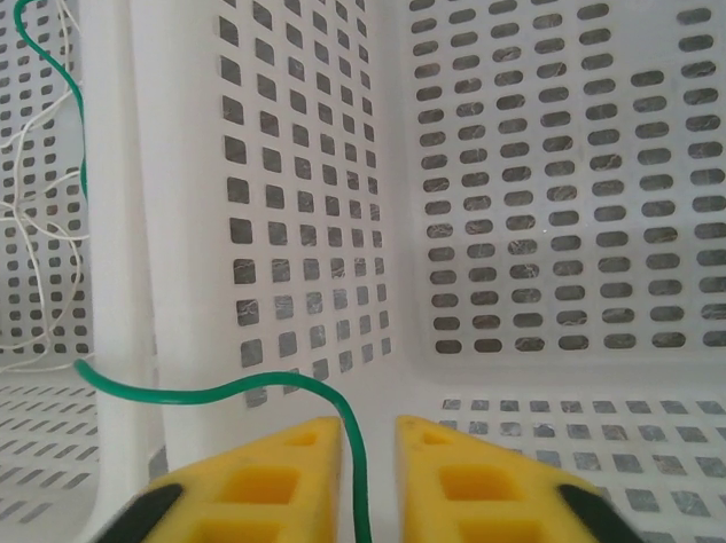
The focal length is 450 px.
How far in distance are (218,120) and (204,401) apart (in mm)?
67

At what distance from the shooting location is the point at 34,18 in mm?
247

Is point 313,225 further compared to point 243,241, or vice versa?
point 313,225

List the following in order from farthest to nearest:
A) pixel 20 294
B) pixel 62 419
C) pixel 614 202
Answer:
1. pixel 20 294
2. pixel 62 419
3. pixel 614 202

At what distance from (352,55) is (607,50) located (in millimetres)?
94

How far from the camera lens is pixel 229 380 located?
0.349ft

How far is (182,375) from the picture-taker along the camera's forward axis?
102 millimetres

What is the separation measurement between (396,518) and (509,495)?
0.060m

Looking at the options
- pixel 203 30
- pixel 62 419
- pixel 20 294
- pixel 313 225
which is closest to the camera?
pixel 203 30

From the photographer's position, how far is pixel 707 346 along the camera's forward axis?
0.154 m

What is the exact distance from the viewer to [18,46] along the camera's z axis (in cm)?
25.2

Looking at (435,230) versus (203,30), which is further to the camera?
(435,230)

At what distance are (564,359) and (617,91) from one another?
0.332 ft

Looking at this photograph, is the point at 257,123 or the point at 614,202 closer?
the point at 257,123

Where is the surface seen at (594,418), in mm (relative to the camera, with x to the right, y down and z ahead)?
(75, 48, 144)

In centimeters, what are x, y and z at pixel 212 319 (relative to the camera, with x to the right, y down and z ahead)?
(-3.5, 1.1, 10.4)

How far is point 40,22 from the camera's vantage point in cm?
24.6

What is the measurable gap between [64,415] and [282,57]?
0.576ft

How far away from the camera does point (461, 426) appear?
0.152 meters

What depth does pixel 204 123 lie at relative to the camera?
0.106m

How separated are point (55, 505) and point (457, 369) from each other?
143 mm

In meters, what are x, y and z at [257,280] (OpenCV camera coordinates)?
(-0.027, 0.002, 0.117)

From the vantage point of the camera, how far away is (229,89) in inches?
4.47
